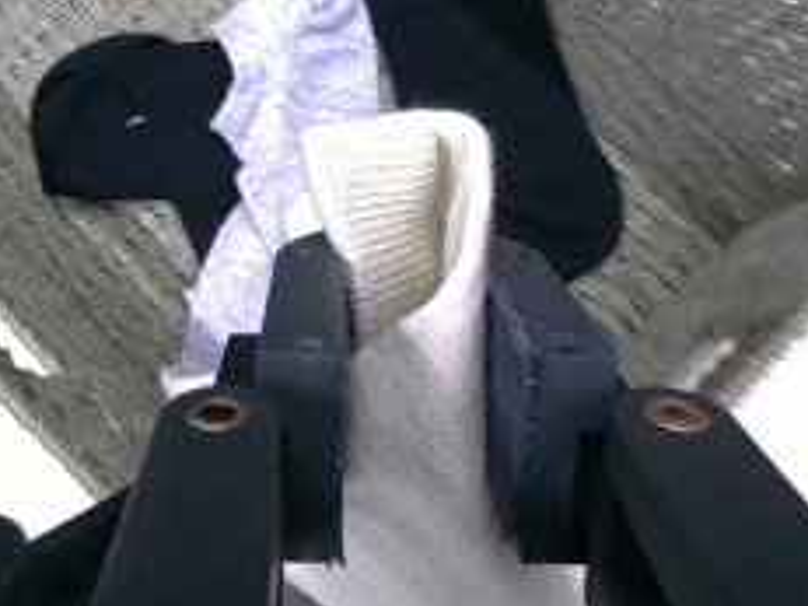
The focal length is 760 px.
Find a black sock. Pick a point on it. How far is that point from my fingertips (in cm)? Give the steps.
Where the fingertips would meet: at (394, 307), depth ≈ 11.2 cm
Black sock: at (127, 145), depth ≈ 33.1 cm
Ahead = object depth − fingertip depth = 33.1 − 11.2 = 21.9 cm
Right of the fingertips ≈ -9.8 cm
Down from the fingertips ≈ -5.4 cm
Distance = √(ahead² + right² + down²) = √(21.9² + (-9.8)² + (-5.4)²) = 24.6 cm
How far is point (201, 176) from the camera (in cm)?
32.6
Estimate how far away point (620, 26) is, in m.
0.32
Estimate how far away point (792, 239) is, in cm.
25.3
